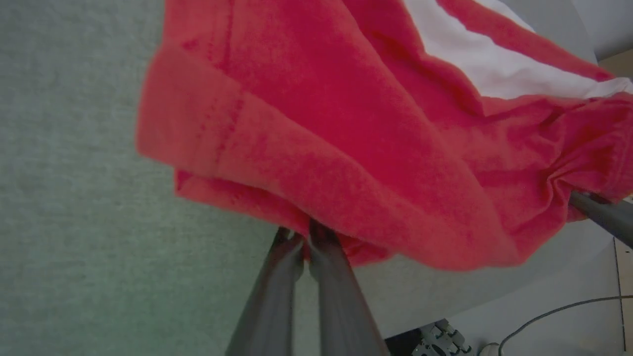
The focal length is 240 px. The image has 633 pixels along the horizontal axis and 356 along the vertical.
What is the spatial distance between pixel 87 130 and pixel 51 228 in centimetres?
3.3

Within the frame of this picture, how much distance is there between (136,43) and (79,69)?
0.020m

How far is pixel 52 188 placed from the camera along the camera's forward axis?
0.074 meters

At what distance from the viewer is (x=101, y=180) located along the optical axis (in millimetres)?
81

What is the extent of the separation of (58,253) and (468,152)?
0.605 feet

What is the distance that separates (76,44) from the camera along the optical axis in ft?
0.250

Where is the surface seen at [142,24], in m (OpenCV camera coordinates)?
(-0.061, -0.053, 0.084)

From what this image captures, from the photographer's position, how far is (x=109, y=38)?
8.0 centimetres

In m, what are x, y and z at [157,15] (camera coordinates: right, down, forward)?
(-0.057, -0.057, 0.086)

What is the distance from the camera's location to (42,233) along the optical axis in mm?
71

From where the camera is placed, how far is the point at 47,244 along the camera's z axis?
7.1 centimetres

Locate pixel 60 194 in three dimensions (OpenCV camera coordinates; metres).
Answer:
(-0.082, 0.007, 0.075)

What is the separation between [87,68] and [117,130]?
0.022 metres

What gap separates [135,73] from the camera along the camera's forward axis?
8.3 centimetres

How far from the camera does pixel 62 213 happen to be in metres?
0.073

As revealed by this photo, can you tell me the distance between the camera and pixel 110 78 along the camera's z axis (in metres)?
0.080
